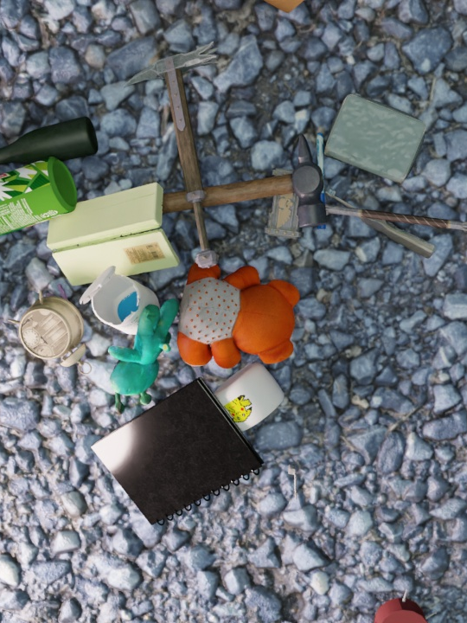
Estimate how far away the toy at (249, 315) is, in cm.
117.5
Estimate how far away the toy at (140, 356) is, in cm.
116.9
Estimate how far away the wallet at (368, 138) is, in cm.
115.4
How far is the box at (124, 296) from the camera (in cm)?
114.4
